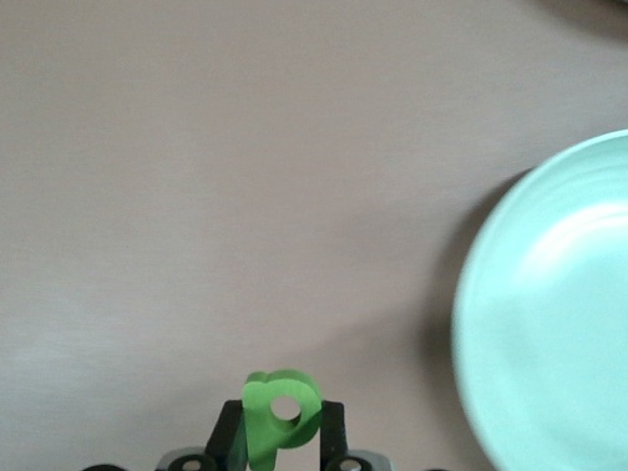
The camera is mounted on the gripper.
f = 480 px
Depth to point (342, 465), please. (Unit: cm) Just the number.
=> 11.6
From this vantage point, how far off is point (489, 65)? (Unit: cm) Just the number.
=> 26.1
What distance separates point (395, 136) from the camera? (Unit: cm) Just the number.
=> 25.8
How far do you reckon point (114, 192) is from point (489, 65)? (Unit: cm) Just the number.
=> 21.0
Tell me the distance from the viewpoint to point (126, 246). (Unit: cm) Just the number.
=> 25.2
